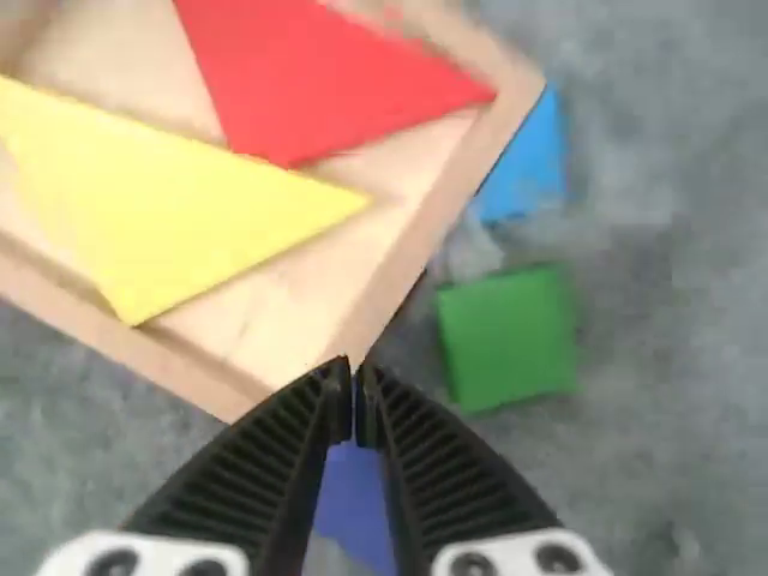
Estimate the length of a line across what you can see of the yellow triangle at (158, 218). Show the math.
Real size: about 4.9 cm
Edge pixels: (124, 323), (185, 138)
Size in the image = sqrt((185 - 124)^2 + (323 - 138)^2) = 195 px
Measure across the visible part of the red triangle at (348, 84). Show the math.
Real size: about 7.1 cm
Edge pixels: (207, 84), (486, 84)
Size in the image = 486 - 207 = 279 px
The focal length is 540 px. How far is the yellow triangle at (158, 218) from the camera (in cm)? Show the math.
Distance = focal length * real size / size in the image = 540 * 4.9 / 195 = 13.6 cm
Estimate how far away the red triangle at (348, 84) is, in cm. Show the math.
Distance = focal length * real size / size in the image = 540 * 7.1 / 279 = 13.7 cm
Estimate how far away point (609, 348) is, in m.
0.162
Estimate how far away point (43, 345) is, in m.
0.144
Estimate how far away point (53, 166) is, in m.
0.133
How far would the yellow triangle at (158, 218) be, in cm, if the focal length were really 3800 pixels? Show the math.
Distance = focal length * real size / size in the image = 3800 * 4.9 / 195 = 95.5 cm
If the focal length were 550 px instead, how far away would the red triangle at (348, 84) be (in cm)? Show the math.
Distance = focal length * real size / size in the image = 550 * 7.1 / 279 = 14.0 cm
